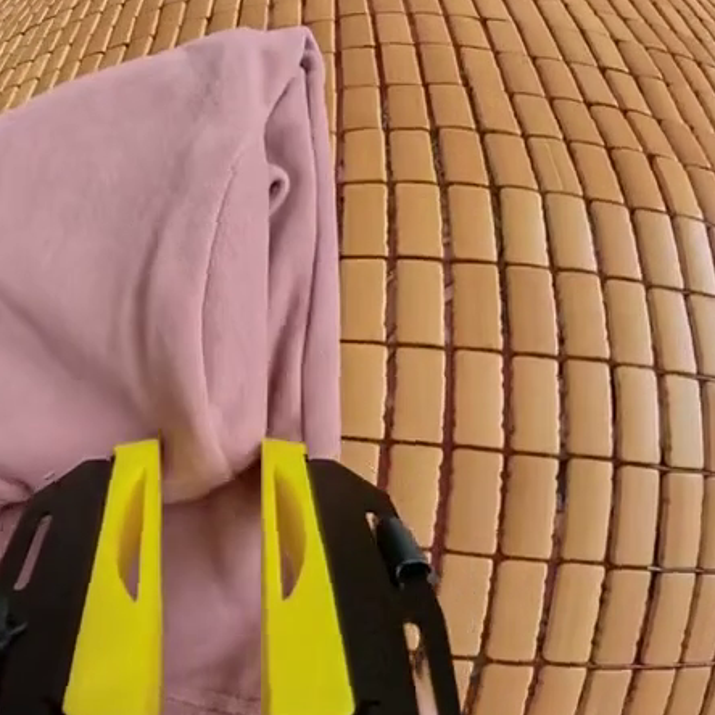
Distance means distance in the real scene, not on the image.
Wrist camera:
**Estimate the distance that separates the point at (x=514, y=446) and the point at (x=553, y=557). Roughly is fine. Say it as you would aloud.**
Five centimetres

**Are the camera and the point at (x=553, y=557) more than 40 centimetres apart?**
No

**How much farther from the viewer is the point at (x=393, y=208) than the point at (x=514, y=446)? Roughly is fine. Say it as you would aloud.**
Four centimetres

**What distance separates the point at (x=483, y=427) from the camera? Roughly is fine. Say it as you would aloud.**
Eighteen centimetres

**Is the camera more than 32 centimetres away from the point at (x=479, y=403)?**
No

**Depth to the point at (x=363, y=247), please. Roughly is fine. Say it as you would aloud.**
Twenty-one centimetres

**I want to know how far the point at (x=611, y=466) is from the point at (x=479, y=403). Roughly is fine. Say it as you would aloud.**
Six centimetres

